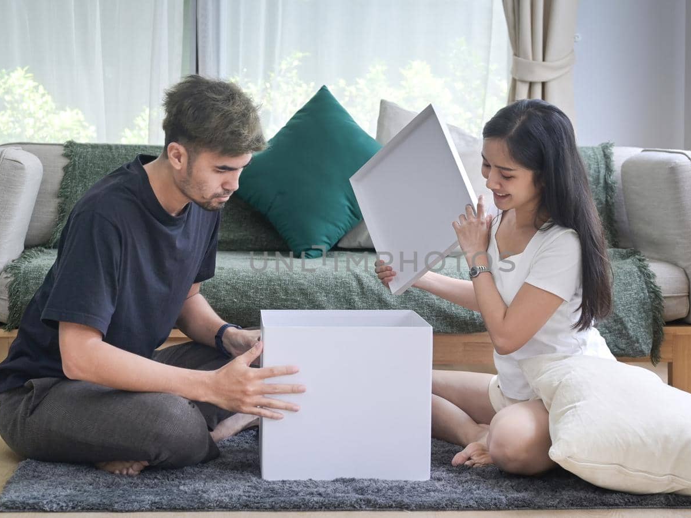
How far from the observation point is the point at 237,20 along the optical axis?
3.36m

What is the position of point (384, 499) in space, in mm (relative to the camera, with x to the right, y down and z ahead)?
(71, 439, 1482)

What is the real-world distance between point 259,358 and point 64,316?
54 centimetres

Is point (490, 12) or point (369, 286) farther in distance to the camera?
point (490, 12)

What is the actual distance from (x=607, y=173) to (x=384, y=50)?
1.15 metres

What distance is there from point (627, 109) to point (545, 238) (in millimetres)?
2116

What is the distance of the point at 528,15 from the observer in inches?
129

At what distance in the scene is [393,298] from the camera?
87.7 inches

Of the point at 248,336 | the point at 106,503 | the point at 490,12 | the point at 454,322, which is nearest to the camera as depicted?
the point at 106,503

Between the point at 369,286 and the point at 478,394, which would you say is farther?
the point at 369,286

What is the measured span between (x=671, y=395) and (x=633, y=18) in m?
2.37

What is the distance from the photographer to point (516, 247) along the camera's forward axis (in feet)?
5.76

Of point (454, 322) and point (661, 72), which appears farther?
point (661, 72)

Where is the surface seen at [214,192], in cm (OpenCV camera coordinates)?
(-25, -13, 154)

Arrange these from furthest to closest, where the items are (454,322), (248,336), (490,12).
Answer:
(490,12)
(454,322)
(248,336)

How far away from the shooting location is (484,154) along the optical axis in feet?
5.43

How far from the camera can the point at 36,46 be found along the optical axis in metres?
3.25

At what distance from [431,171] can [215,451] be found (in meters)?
0.75

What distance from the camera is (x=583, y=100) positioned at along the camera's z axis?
11.5 feet

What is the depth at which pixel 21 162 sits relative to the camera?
7.47 ft

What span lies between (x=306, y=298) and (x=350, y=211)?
1.68 ft

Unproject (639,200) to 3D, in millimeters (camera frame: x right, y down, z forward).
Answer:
(920, -182, 2508)

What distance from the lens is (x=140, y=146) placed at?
110 inches
